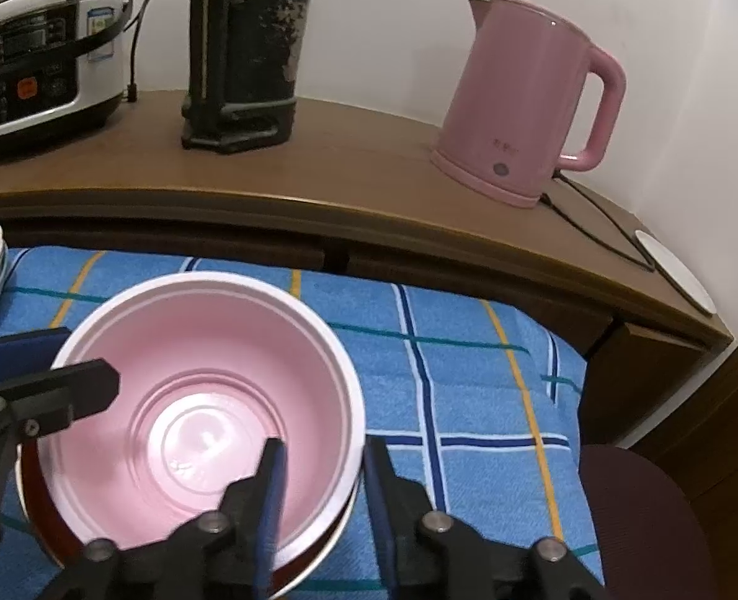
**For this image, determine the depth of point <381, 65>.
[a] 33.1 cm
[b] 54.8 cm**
b

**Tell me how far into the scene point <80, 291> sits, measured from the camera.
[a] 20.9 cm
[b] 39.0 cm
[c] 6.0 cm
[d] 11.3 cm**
a

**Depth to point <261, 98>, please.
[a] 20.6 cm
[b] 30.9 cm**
b

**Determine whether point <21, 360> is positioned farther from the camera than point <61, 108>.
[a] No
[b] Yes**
a

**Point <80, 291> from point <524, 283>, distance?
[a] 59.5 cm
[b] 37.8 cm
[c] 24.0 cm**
b

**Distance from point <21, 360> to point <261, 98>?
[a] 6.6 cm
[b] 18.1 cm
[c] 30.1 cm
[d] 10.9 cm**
c

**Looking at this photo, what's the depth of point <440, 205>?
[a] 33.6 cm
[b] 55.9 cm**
a

